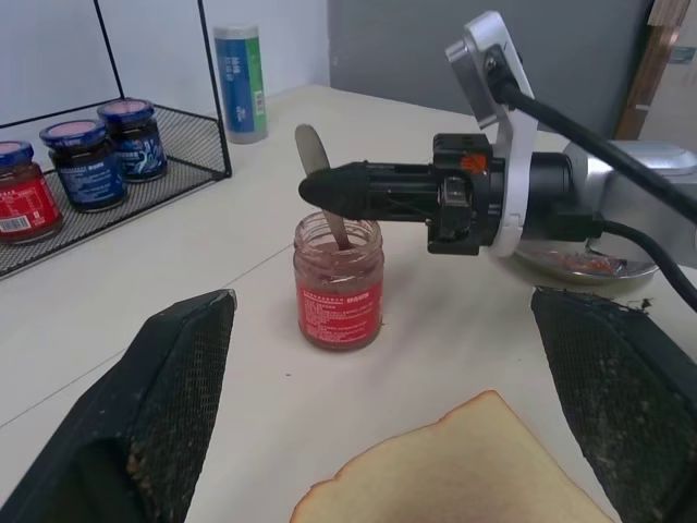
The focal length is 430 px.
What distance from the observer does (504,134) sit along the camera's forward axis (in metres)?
0.210

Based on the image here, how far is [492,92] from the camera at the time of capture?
18.7 centimetres

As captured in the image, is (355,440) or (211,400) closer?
(211,400)

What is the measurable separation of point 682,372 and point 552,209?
0.537ft

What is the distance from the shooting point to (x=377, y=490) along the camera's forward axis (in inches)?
7.90

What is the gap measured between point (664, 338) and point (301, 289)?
0.212 meters

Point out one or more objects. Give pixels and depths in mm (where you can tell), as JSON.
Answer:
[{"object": "spoon", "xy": [312, 148]}, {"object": "jam", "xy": [339, 281], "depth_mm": 245}]

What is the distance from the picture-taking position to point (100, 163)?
0.412m

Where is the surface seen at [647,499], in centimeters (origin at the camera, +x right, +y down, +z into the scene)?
(4.5, 3.5, 6.5)

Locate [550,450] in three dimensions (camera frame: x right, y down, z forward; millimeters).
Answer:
(107, 99, 229)

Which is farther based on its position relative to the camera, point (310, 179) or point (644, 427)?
point (310, 179)

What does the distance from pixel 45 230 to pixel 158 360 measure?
407 mm

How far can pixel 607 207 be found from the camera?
0.688ft

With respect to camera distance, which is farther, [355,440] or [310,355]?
[310,355]

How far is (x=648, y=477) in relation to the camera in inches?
2.53

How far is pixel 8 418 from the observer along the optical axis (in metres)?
0.241

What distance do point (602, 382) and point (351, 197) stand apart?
175mm

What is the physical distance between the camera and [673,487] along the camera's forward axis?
0.060 meters
